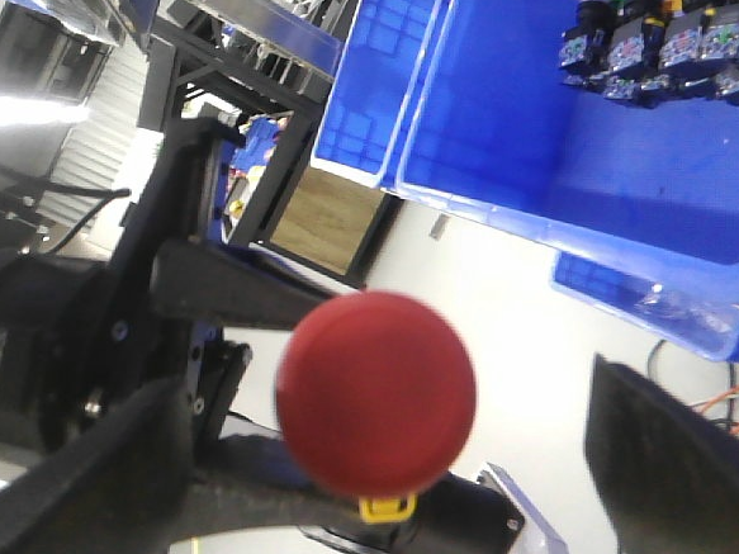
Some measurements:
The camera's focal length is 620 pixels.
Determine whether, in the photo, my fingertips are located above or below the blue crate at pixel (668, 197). In the photo, the fingertips are below the blue crate at pixel (668, 197).
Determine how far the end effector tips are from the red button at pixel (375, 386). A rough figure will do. 10 millimetres.
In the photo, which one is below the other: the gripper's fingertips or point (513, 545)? In the photo, point (513, 545) is below the gripper's fingertips.
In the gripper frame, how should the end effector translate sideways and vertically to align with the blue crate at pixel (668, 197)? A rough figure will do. The gripper should go 223 millimetres to the right and 67 millimetres down.
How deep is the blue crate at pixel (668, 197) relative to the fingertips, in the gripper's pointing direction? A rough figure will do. Looks like 379 millimetres.
